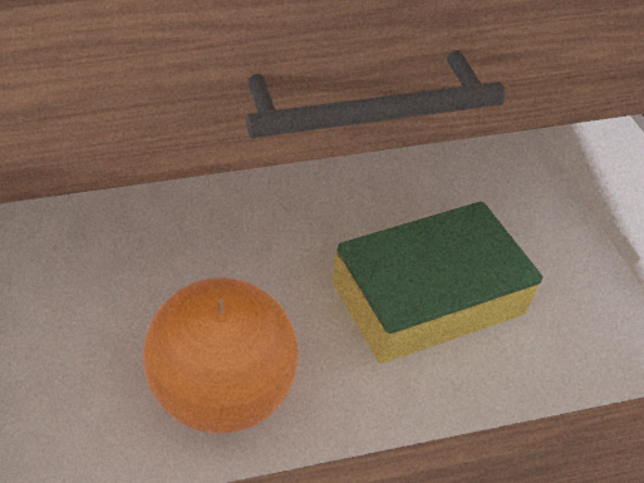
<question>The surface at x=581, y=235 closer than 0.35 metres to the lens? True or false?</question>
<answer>false</answer>
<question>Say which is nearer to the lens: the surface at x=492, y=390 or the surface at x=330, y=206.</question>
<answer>the surface at x=492, y=390</answer>
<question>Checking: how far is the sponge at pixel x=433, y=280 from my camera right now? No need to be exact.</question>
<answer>approximately 0.48 metres</answer>
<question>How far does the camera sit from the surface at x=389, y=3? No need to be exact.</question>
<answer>approximately 0.36 metres</answer>
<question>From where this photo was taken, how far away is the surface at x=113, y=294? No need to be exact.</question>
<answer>approximately 0.50 metres</answer>
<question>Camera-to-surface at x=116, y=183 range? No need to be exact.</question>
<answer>approximately 0.42 metres</answer>
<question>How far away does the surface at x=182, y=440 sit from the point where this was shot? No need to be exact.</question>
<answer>approximately 0.44 metres</answer>
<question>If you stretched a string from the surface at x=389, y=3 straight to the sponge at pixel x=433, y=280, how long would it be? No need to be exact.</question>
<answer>approximately 0.18 metres</answer>
